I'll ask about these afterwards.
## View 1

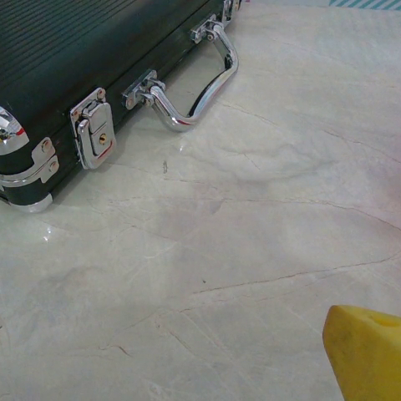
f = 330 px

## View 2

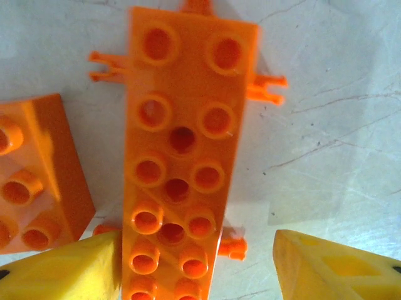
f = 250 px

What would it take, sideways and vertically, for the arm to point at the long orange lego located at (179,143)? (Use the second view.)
Approximately 0.6 centimeters to the left and 4.4 centimeters up.
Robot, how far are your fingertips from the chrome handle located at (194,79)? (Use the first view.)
Approximately 21.2 centimeters.
